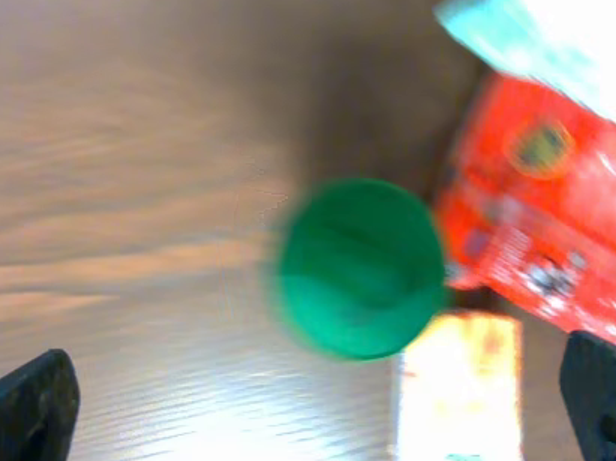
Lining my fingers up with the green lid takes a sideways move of 2.0 centimetres right.
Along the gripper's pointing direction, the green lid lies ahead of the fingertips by 7.2 centimetres.
